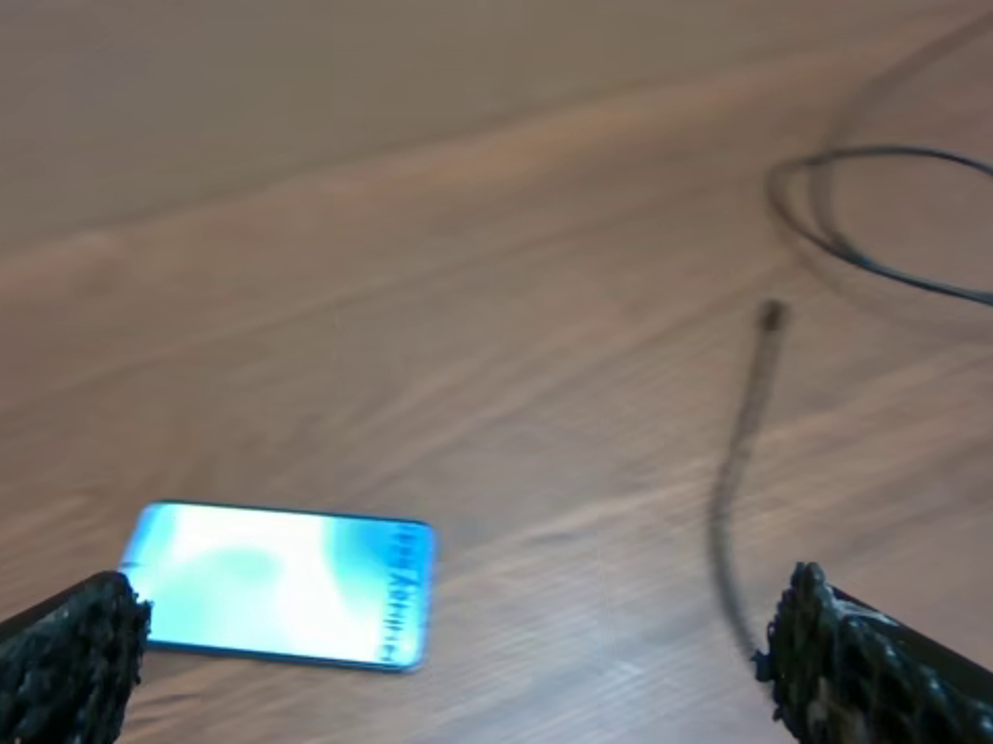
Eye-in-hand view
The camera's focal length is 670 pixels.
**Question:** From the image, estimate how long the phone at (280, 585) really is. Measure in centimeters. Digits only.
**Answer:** 16.2

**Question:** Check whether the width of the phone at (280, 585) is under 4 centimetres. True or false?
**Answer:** false

